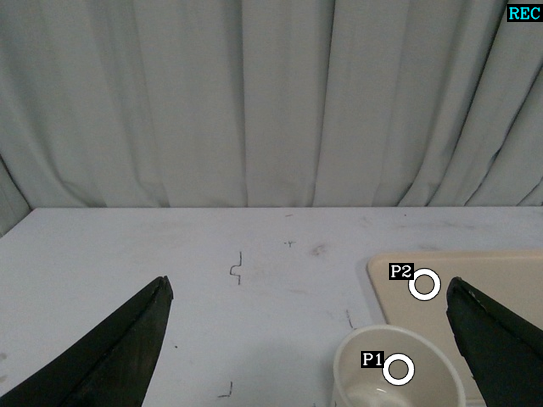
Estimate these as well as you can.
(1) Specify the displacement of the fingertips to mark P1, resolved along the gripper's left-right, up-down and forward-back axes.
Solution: Should be 11.0 cm right, 21.8 cm down and 11.9 cm forward.
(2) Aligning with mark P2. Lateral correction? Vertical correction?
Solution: Shift 20.0 cm right and 24.9 cm down.
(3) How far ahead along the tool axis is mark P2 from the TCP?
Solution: Mark P2: 26.8 cm.
